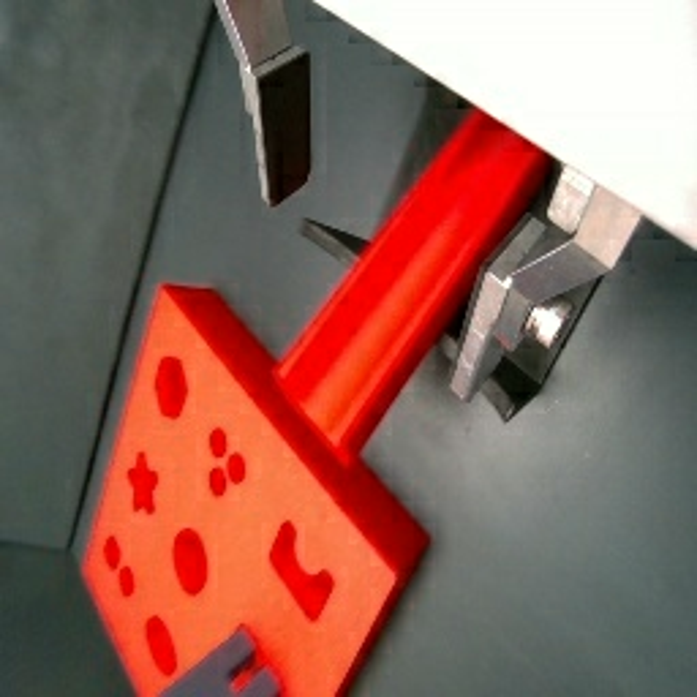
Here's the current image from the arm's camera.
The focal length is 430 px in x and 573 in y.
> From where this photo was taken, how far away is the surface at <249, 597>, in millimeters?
275 millimeters from the camera.
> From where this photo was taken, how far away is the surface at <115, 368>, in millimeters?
441 millimeters from the camera.
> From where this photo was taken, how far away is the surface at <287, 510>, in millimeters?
256 millimeters from the camera.
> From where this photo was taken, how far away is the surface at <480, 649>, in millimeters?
245 millimeters from the camera.
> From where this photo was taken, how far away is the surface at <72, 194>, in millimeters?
370 millimeters from the camera.
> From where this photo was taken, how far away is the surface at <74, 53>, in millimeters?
335 millimeters from the camera.
